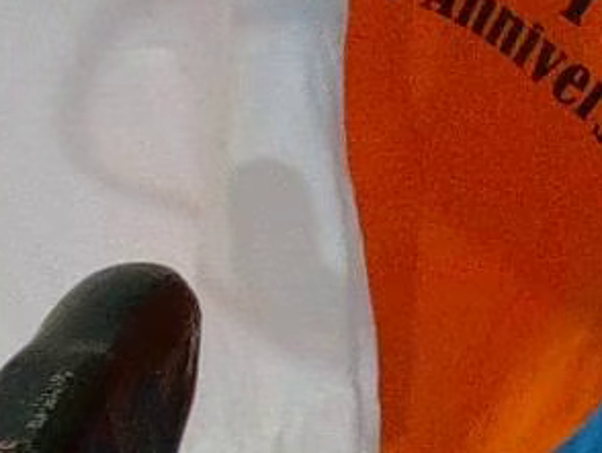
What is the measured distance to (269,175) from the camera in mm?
154

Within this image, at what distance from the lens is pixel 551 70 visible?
293 mm

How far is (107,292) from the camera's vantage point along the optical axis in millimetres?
92

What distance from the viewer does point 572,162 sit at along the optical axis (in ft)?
1.015

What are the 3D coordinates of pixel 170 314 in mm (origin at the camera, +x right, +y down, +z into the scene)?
(-14, 10, 93)

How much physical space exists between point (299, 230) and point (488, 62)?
0.564 ft

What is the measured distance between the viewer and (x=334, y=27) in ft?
0.433

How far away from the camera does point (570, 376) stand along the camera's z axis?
36.4 centimetres

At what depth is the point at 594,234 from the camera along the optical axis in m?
0.318

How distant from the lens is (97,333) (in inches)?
3.23

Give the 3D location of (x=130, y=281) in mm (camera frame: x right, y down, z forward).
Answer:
(-19, 6, 95)

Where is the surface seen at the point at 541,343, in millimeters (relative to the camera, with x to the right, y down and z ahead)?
(109, 53, 361)

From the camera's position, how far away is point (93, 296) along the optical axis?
0.091 meters
